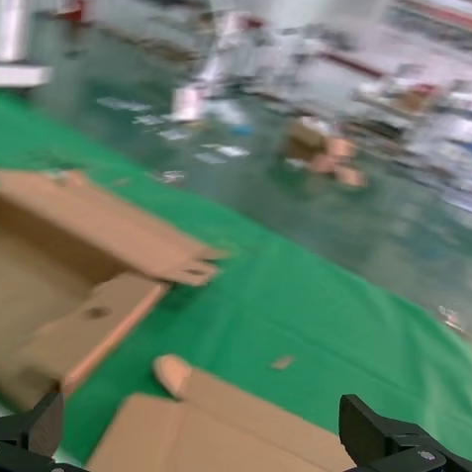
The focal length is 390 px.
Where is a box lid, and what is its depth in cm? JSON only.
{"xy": [107, 225], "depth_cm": 55.8}
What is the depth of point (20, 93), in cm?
320.7
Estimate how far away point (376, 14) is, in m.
5.154
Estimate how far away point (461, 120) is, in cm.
487.6
